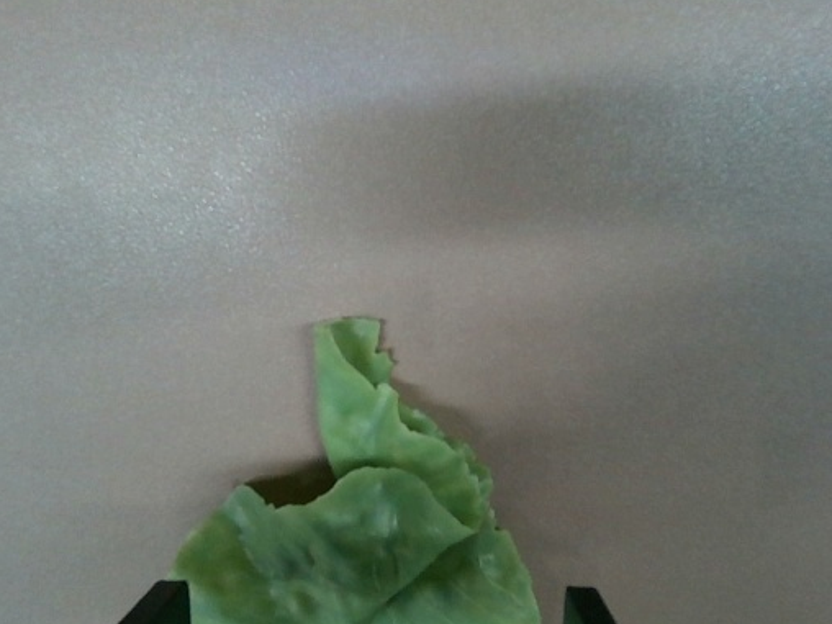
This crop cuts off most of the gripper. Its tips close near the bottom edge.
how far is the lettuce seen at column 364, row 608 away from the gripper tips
0.6 in
